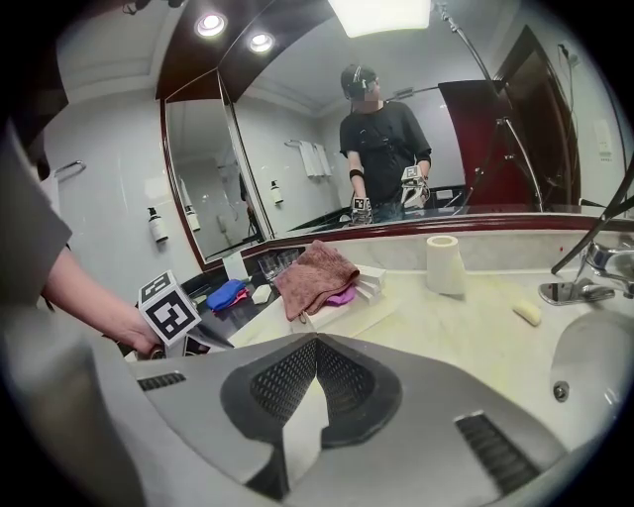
Question: Which is nearest the camera out of point (x=290, y=293) and point (x=314, y=164)?
Answer: point (x=290, y=293)

Question: Taking depth into account, what's the distance between point (x=304, y=346) and point (x=314, y=164)? Answer in m. Roughly is fine.
Answer: 1.61

Question: What depth would a depth sensor at the camera report for point (x=254, y=313)? Answer in m. Roughly is fine.
Answer: 0.39

Question: Between point (x=212, y=208) and point (x=191, y=224), which is further from where the shot was taken?
Answer: point (x=212, y=208)

Question: From where the camera stands, is point (x=235, y=240) or point (x=304, y=346) closer?
Answer: point (x=304, y=346)

